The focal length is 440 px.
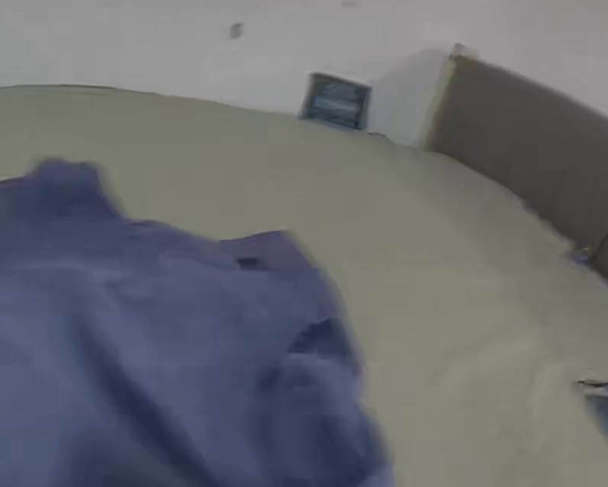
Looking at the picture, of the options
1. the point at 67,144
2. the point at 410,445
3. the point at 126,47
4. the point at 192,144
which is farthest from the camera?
the point at 126,47

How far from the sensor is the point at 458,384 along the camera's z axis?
33.2 centimetres

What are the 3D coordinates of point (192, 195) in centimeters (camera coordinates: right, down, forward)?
(-11.6, -5.3, 45.7)

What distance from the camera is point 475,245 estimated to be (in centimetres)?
61.5

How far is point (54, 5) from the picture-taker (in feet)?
2.758

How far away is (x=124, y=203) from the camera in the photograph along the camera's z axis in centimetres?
40.1

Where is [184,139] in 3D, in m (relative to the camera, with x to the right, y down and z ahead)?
(-0.174, -0.166, 0.654)

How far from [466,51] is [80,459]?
1.355 m

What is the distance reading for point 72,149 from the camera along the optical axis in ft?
1.642

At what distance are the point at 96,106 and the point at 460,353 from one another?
2.408ft

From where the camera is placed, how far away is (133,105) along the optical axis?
821mm

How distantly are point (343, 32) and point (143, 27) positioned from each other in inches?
19.83

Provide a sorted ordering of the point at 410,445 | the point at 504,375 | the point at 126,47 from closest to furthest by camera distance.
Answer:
the point at 410,445 < the point at 504,375 < the point at 126,47

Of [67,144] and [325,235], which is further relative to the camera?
[67,144]

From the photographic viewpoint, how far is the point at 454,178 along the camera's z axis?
0.946 m

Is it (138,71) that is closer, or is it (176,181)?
(176,181)

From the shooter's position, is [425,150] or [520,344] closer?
[520,344]

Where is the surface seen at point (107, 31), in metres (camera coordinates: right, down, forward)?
(-0.416, -0.538, 0.920)

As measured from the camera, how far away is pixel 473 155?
42.56 inches

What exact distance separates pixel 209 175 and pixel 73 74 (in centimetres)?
67.1

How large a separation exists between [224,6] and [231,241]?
2.853 ft

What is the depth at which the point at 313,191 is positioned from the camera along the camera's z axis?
58.4cm

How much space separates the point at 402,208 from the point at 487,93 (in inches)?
25.26
